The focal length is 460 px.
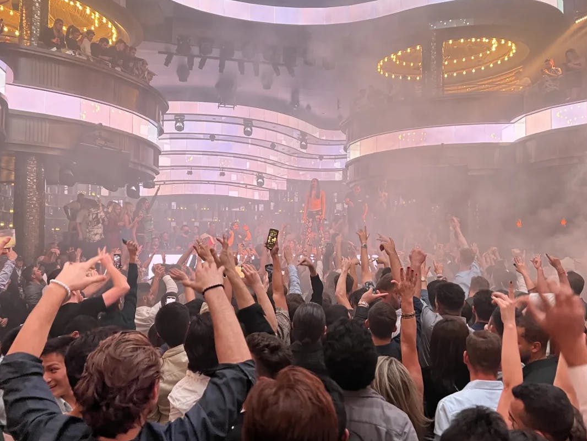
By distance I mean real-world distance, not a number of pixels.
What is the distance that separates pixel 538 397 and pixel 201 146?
86.3ft

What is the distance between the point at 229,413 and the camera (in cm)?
141

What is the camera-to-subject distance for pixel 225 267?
2.08m

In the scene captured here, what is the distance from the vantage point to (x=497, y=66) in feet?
56.8

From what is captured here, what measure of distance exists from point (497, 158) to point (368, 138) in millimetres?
4415

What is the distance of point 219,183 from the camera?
27.5m

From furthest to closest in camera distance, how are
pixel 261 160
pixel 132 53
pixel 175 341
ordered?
1. pixel 261 160
2. pixel 132 53
3. pixel 175 341

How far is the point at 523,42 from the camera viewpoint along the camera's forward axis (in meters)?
15.5

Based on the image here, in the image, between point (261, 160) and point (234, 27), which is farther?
point (261, 160)

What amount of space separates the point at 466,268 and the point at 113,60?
364 inches

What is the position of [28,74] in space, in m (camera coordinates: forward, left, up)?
(9.38, 5.48, 3.01)

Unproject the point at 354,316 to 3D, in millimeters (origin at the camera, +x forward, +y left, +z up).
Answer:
(3592, -474, -749)

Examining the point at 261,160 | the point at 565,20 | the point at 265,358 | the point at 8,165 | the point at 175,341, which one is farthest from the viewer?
the point at 261,160

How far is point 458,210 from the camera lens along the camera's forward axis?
14433 millimetres

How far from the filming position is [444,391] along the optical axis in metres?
2.52

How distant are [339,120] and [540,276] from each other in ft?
85.9

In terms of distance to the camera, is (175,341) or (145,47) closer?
(175,341)

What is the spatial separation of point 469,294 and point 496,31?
41.3 ft

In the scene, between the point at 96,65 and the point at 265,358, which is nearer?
the point at 265,358

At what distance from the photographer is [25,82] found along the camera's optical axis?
367 inches

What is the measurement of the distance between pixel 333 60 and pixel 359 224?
20.4 feet

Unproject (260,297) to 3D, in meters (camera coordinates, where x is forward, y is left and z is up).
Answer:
(2.81, 0.20, -0.47)

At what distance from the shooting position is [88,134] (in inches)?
405
